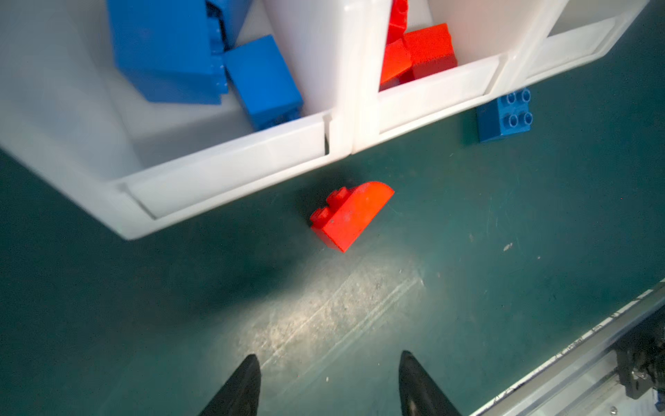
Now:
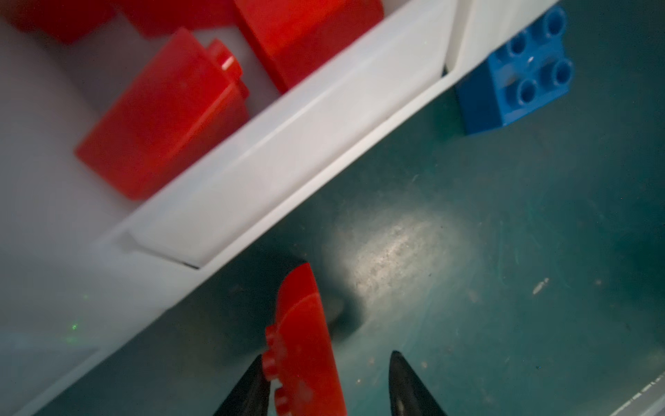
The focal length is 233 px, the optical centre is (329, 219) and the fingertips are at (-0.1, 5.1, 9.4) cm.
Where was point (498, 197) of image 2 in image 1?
[491, 182]
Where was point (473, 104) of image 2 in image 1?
[486, 122]
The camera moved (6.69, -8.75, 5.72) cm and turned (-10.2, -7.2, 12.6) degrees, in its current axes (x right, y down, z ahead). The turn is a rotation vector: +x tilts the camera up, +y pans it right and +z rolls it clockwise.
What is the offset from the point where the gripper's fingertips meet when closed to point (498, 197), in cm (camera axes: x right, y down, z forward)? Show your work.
Same point in image 1: (491, 182)
Lens distortion: small
Corrected for the turn = (491, 182) rotated by (10.2, 7.2, -12.6) degrees = (532, 86)
Parallax in y = 86 − 197 = -111 px
Pixels from centre = 86 − 219 = -133 px
Depth = (focal length × move down − pixels from centre × move ahead) ÷ parallax = (233 × (-8.75) − (-133) × 5.72) ÷ (-111) = (-2038.75 − (-760.76)) ÷ (-111) = -1277.99 ÷ (-111) = 11.5 cm
Right of the camera = (x − centre x) × depth ÷ focal length = (498 − 329) × 11.5 ÷ 233 = 8.3 cm
Down from the camera = (y − centre y) × depth ÷ focal length = (197 − 219) × 11.5 ÷ 233 = -1.1 cm
Offset = (right, down, depth) − fingertips = (8.3, -1.1, 11.5) − (-0.1, 5.1, 9.4) = (8.4, -6.2, 2.1) cm
Is that point where the fingertips would close? no
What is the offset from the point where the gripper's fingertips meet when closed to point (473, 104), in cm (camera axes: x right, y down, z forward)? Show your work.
Same point in image 1: (486, 122)
Lens distortion: small
Corrected for the turn = (486, 122) rotated by (10.2, 7.2, -12.6) degrees = (519, 11)
Parallax in y = 11 − 104 = -93 px
Pixels from centre = 11 − 219 = -208 px
Depth = (focal length × move down − pixels from centre × move ahead) ÷ parallax = (233 × (-8.75) − (-208) × 5.72) ÷ (-93) = (-2038.75 − (-1189.76)) ÷ (-93) = -848.99 ÷ (-93) = 9.1 cm
Right of the camera ≈ 5.7 cm
Down from the camera ≈ -4.2 cm
Offset = (right, down, depth) − fingertips = (5.7, -4.2, 9.1) − (-0.1, 5.1, 9.4) = (5.8, -9.3, -0.3) cm
Is that point where the fingertips would close? no
